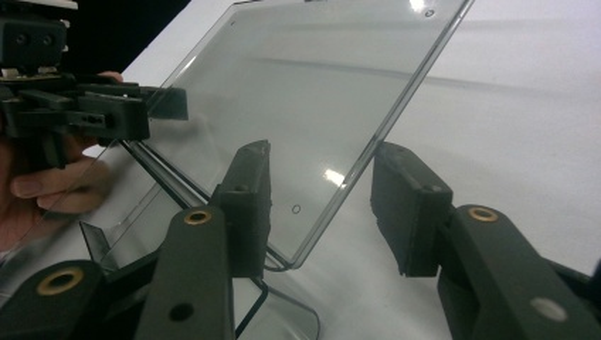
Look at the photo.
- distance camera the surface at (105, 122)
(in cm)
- 17.5 cm
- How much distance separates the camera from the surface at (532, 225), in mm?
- 103 mm
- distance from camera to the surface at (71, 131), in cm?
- 18.3 cm
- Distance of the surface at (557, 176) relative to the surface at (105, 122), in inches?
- 8.5 in
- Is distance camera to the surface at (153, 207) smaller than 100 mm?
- no
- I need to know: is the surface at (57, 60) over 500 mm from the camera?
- no
